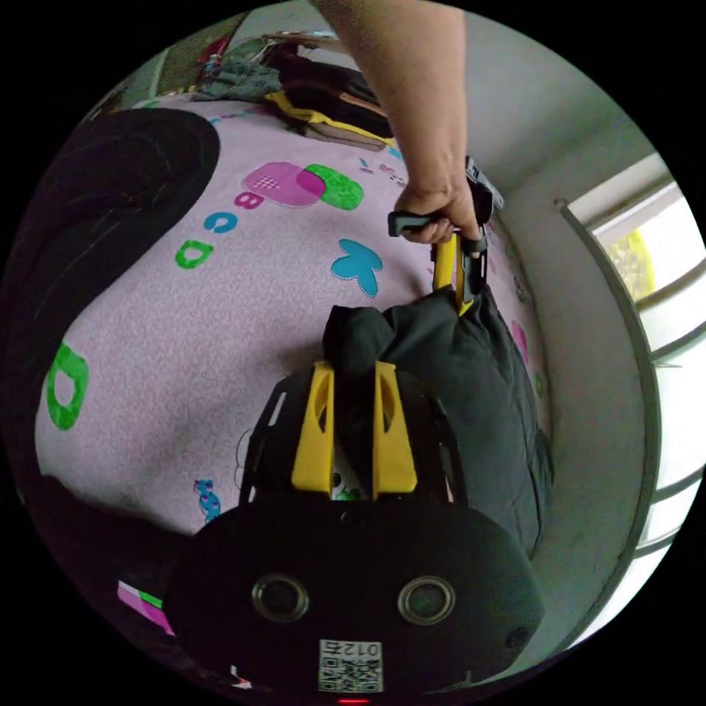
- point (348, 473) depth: 165 mm
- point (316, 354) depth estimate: 183 mm
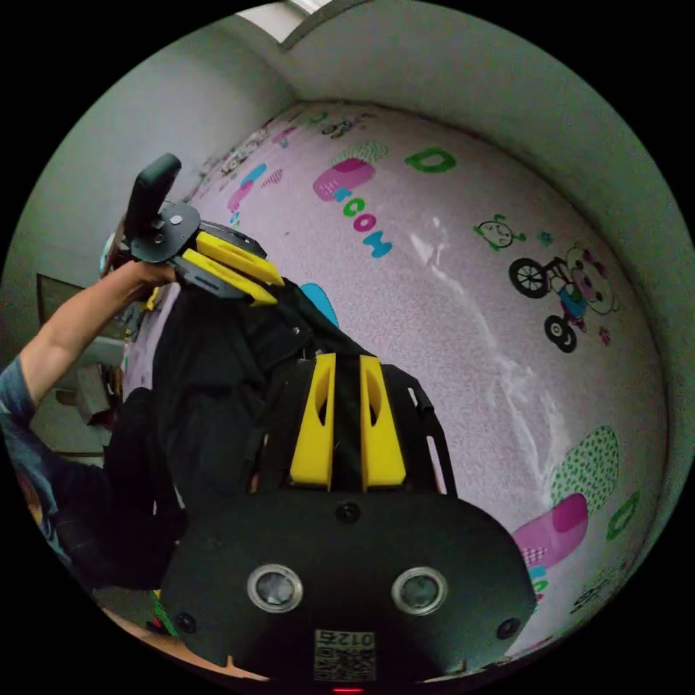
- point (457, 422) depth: 191 mm
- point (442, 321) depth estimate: 213 mm
